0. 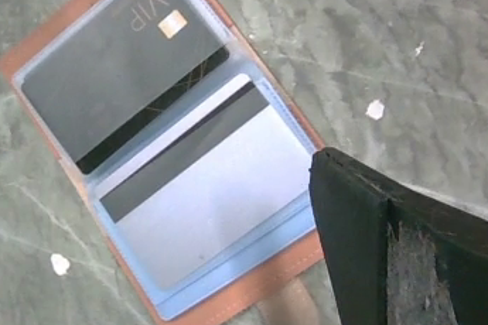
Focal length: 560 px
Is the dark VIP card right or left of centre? Left
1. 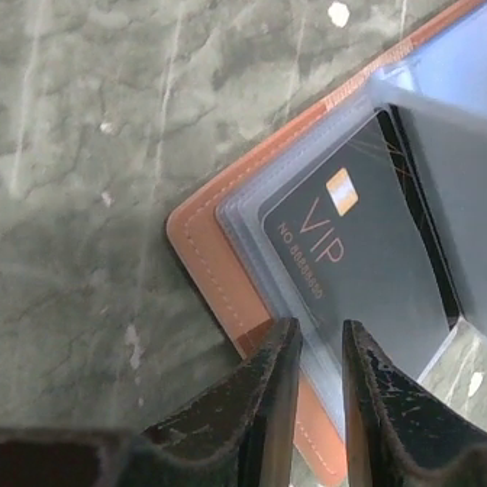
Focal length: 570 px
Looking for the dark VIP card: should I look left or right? Right
